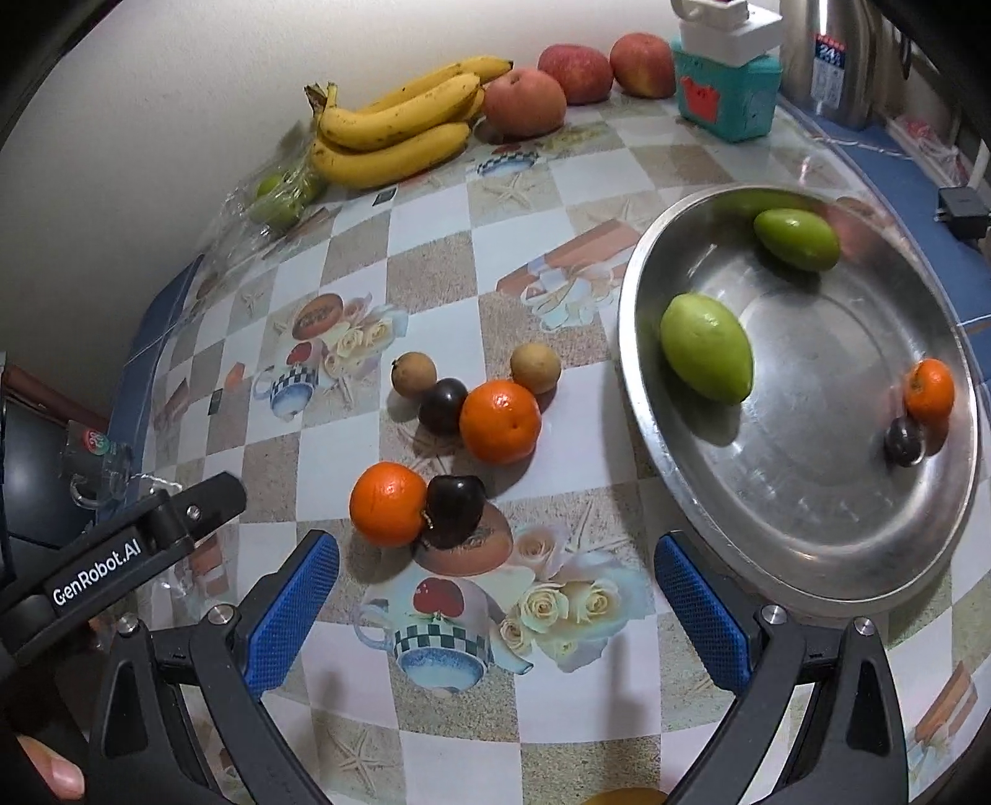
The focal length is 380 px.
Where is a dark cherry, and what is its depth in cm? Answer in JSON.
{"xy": [441, 400], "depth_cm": 17.7}
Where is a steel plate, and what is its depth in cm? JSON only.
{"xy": [786, 482], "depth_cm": 13.6}
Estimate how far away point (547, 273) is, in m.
0.209
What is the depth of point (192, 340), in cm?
33.1
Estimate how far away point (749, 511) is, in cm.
13.8
